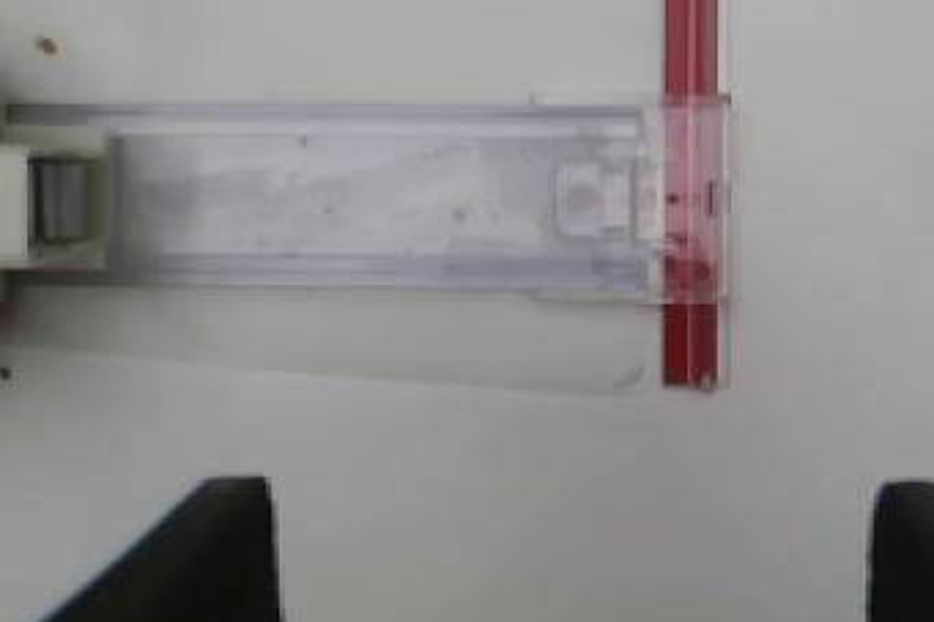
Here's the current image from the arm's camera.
Say whether the red strip is less than 0.2 m from the pincer tips.
=> Yes
